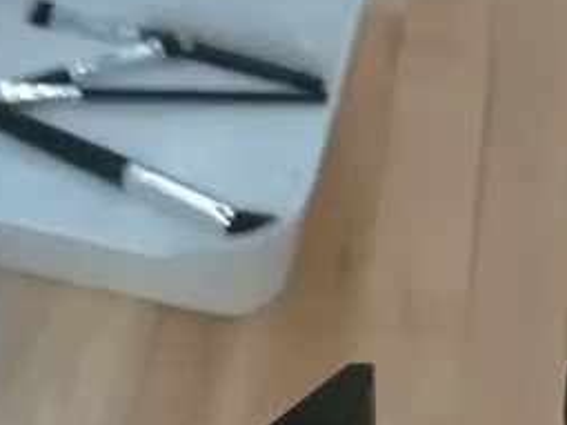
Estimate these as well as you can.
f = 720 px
If I'm looking through this camera, how far away is the spot at pixel column 405, row 221? Measure in m. 0.311
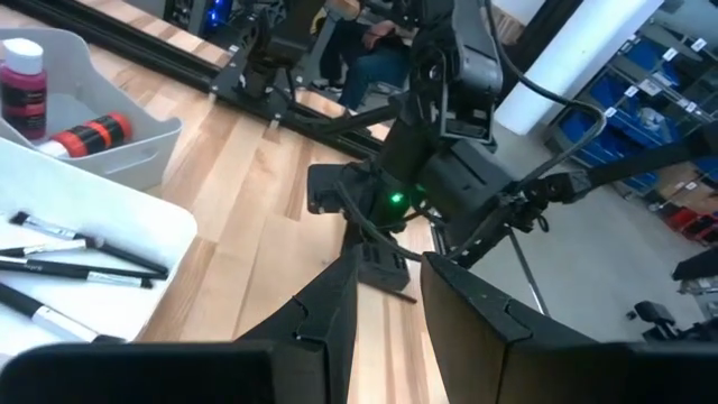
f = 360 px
If I'm looking through this camera, how far away is the spot at pixel column 581, row 228? Measure in m. 3.330
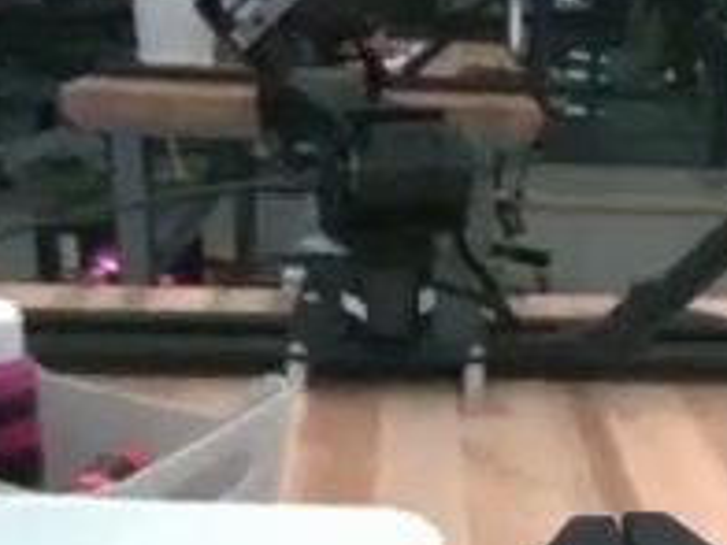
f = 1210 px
If I'm looking through this camera, how far away is the spot at pixel column 528, row 446? Measure in m. 0.644
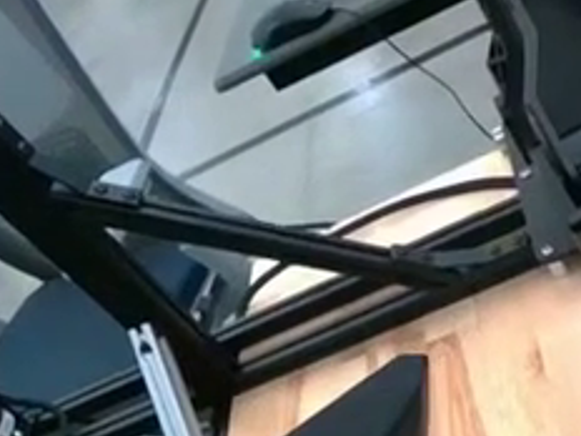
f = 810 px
If I'm looking through this camera, how far away is the spot at pixel column 306, row 394? Measure in m. 0.680
